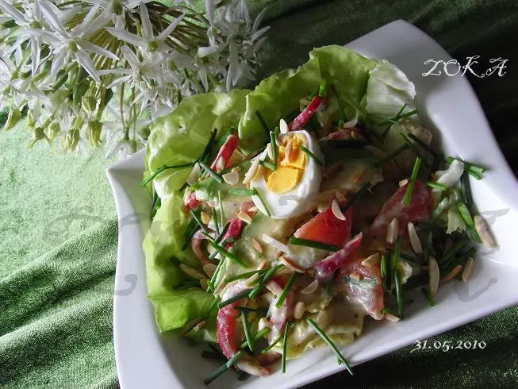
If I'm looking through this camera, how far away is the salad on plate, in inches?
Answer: 19.0 in
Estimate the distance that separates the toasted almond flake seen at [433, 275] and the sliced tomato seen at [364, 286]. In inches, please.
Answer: 1.5 in
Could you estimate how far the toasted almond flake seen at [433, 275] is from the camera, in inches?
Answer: 18.4 in
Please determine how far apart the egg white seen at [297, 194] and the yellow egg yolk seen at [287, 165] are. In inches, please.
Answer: 0.8 in
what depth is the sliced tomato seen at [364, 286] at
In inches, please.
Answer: 18.4 in
